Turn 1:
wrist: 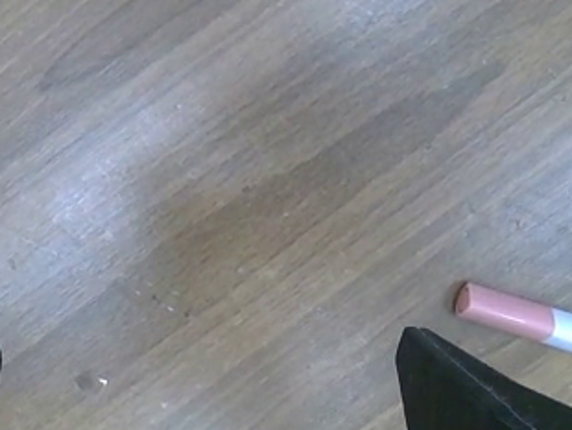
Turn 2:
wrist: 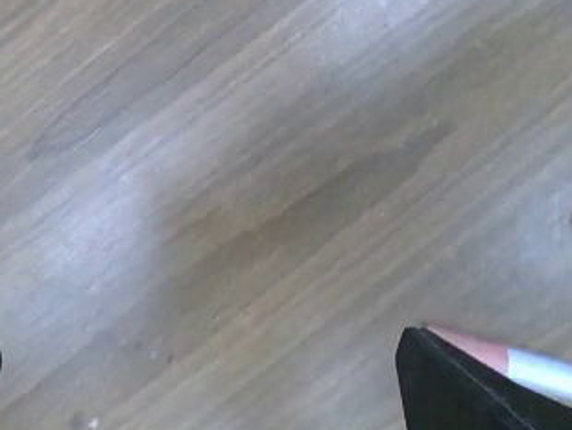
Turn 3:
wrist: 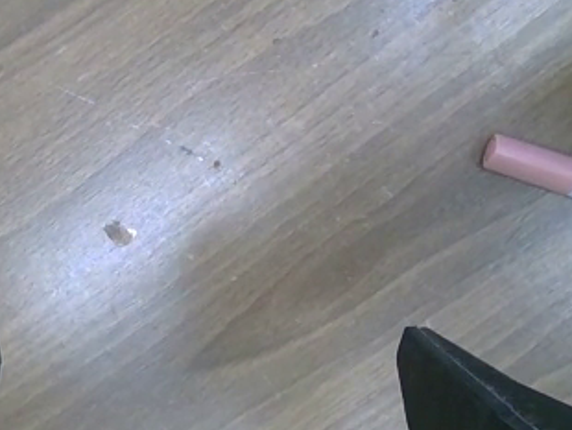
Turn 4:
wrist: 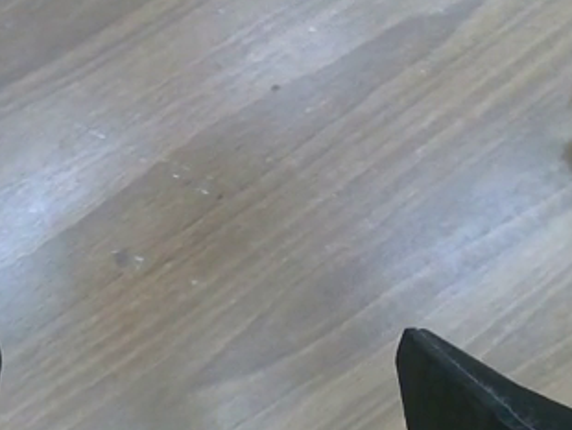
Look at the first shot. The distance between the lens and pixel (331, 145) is 25 centimeters.
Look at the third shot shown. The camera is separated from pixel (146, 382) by 26 centimeters.
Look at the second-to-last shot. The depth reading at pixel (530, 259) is 26 centimeters.
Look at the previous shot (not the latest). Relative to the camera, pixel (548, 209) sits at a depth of 26 centimeters.
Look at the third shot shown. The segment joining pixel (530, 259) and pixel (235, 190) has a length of 11 centimeters.
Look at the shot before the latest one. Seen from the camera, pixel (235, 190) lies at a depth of 26 centimeters.
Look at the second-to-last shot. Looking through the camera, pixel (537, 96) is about 26 centimeters away.
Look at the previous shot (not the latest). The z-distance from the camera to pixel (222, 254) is 26 centimeters.
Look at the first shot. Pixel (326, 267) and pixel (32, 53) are 12 centimeters apart.
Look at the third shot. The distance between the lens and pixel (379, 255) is 26 centimeters.
